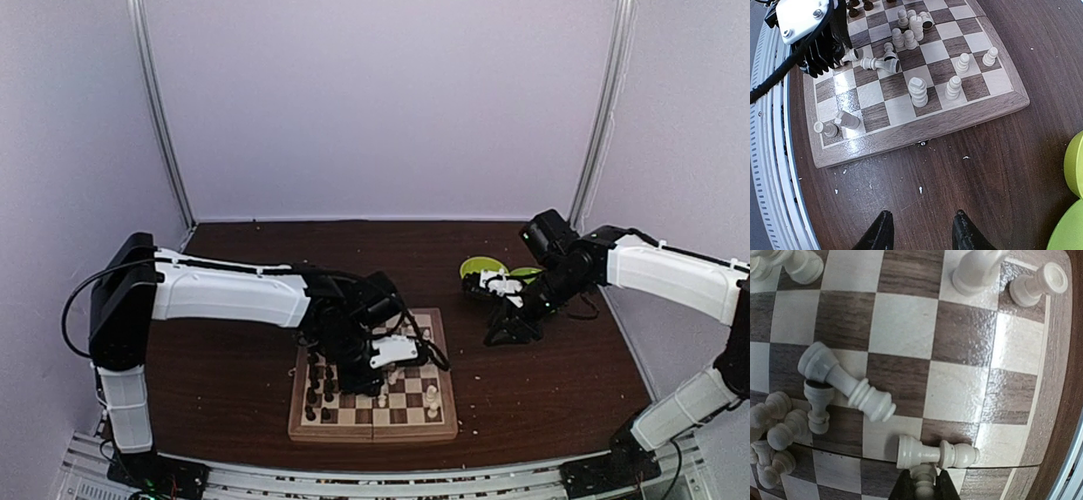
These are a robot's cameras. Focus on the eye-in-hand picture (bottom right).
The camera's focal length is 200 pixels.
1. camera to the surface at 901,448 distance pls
9cm.
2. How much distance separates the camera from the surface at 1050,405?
Approximately 10cm.
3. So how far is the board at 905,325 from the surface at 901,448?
That's roughly 6cm.
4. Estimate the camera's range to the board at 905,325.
Approximately 9cm.
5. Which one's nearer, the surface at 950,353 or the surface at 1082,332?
That's the surface at 950,353.
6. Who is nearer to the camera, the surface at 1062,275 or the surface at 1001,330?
The nearer one is the surface at 1062,275.
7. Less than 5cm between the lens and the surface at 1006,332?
No
